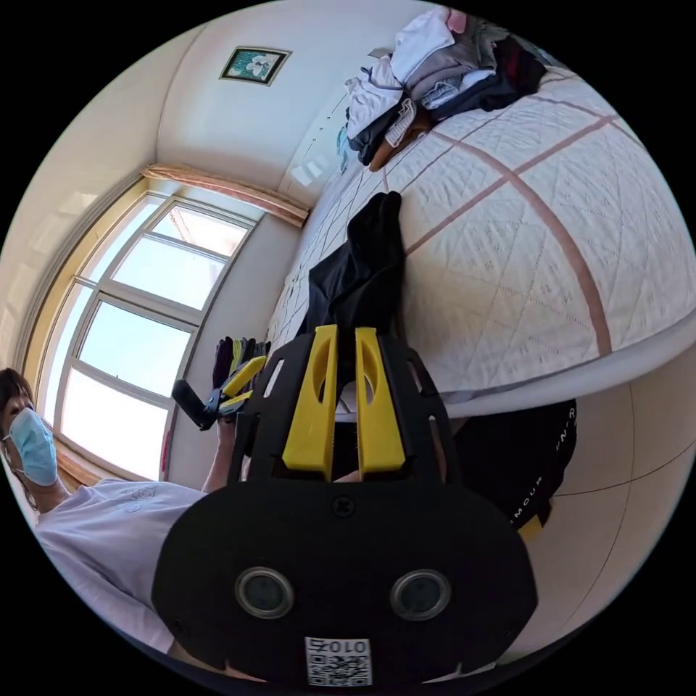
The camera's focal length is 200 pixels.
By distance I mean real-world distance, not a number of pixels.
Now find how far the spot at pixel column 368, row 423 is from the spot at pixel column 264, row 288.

5.6 feet.

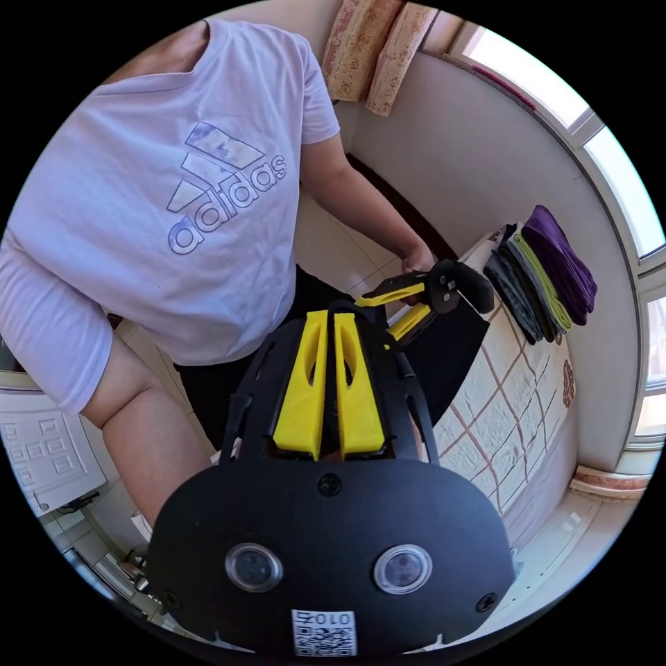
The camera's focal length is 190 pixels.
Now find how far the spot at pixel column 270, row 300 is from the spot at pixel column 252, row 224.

0.5 feet.

